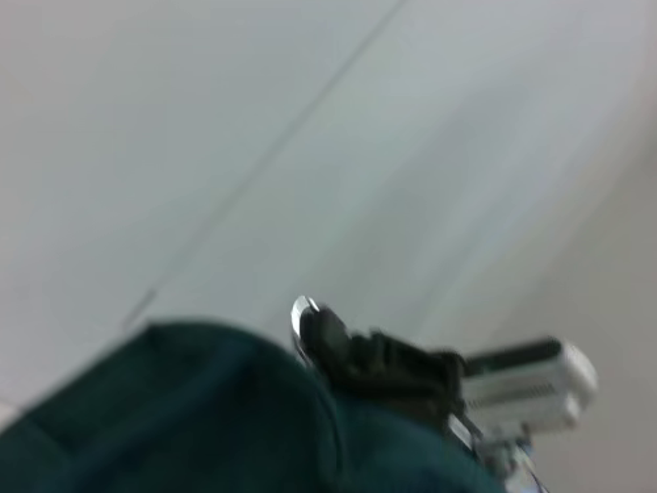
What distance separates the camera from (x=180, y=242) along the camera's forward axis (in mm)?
672

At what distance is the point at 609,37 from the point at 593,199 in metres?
0.466

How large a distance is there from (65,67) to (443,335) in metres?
0.943

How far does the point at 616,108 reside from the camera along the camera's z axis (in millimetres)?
1307

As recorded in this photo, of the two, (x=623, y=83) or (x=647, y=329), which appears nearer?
(x=623, y=83)

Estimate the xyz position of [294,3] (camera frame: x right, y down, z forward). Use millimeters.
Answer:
(-26, -184, 610)

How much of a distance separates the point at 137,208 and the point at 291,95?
0.532ft

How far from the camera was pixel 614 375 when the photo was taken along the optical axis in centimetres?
157.5

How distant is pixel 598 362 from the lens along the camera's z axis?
1.584 m

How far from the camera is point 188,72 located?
569mm

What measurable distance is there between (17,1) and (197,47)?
14.2 centimetres

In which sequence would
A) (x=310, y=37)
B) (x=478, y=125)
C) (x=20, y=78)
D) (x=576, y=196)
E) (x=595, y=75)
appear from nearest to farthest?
(x=20, y=78)
(x=310, y=37)
(x=478, y=125)
(x=595, y=75)
(x=576, y=196)

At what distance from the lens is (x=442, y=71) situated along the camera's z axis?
2.723 ft

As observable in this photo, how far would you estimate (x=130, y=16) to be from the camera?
0.507 metres

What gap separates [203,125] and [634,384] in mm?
1224

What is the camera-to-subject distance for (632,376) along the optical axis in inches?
61.85

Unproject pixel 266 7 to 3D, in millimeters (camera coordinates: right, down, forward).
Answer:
(-46, -175, 589)

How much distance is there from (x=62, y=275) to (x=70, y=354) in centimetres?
9.2

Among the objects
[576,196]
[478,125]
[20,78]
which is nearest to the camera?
[20,78]

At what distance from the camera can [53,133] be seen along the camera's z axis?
0.513 meters

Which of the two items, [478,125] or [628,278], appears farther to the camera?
[628,278]

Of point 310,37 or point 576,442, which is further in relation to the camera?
point 576,442

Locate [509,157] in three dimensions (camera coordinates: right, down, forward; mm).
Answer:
(242, -120, 1094)
